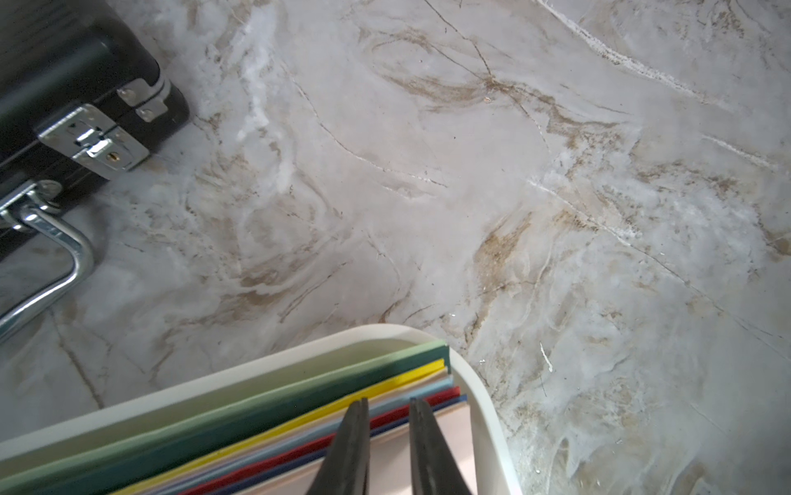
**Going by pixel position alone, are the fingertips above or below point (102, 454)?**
above

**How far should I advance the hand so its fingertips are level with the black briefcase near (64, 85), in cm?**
8.3

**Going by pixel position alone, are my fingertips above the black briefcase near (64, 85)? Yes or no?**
no

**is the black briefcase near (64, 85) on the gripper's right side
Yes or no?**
no

